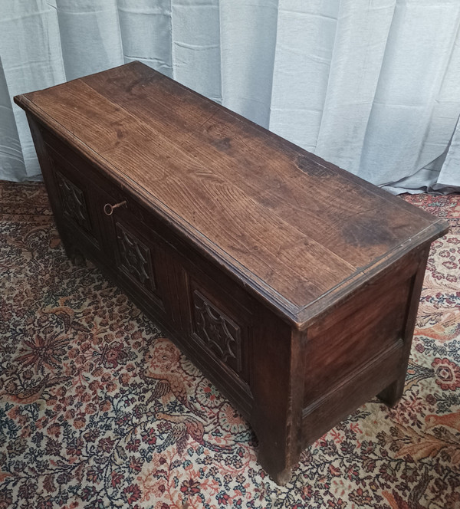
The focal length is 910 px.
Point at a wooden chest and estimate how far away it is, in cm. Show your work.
Location: (238, 249)
Edges: (45, 90), (401, 390)
Size in the image = √((401 − 45)² + (390 − 90)²) = 466 px
Real size ≈ 100.7 cm
Distance = focal length × real size / size in the image = 910 × 100.7 / 466 = 196.6 cm
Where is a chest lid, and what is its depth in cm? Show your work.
Location: (235, 188)
Edges: (18, 96), (386, 264)
Size in the image = √((386 − 18)² + (264 − 96)²) = 405 px
Real size ≈ 87.6 cm
Distance = focal length × real size / size in the image = 910 × 87.6 / 405 = 196.8 cm
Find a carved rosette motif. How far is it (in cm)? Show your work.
Location: (217, 331)
Edges: (193, 291), (241, 370)
Size in the image = √((241 − 193)² + (370 − 291)²) = 92 px
Real size ≈ 20.0 cm
Distance = focal length × real size / size in the image = 910 × 20.0 / 92 = 197.8 cm
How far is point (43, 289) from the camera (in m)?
2.57
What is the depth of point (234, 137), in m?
2.15
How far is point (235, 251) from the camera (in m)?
1.82
